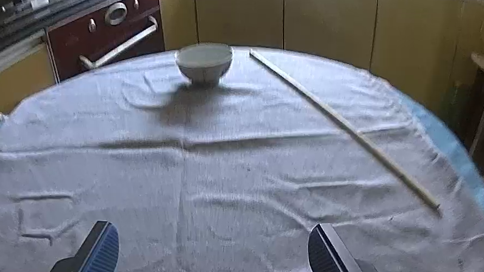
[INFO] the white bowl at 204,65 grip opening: 4.0in.
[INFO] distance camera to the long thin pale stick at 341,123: 20.2in.
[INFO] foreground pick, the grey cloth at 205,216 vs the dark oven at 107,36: The grey cloth.
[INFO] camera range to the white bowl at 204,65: 24.1in.
